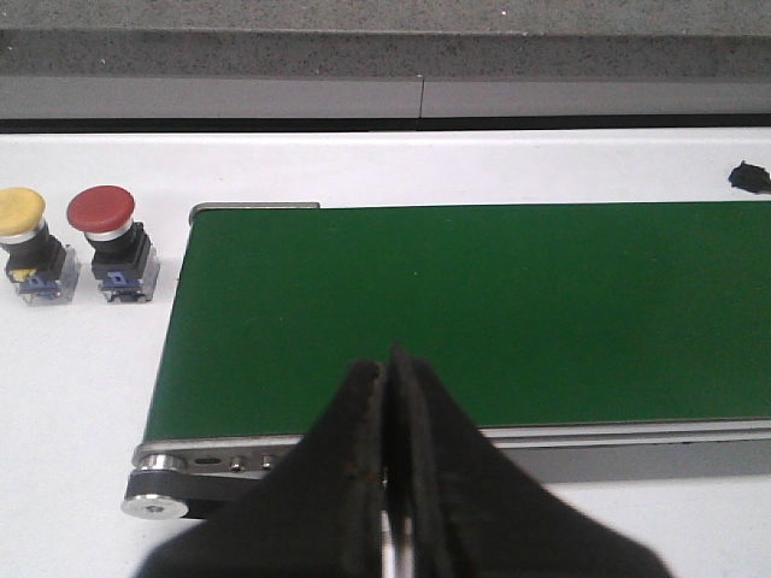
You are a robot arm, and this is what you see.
Someone sees this photo reflected in a mirror. Which half, right or left, should they look at to find the red button located at (100, 210)?
right
Which vertical edge of the picture, right or left, is furthest from the yellow button located at (22, 207)?
right
Were the red button located at (100, 210) exchanged with an item placed at the very middle of the picture, in which direction, left or right, would the red button located at (100, 210) be carried?
right
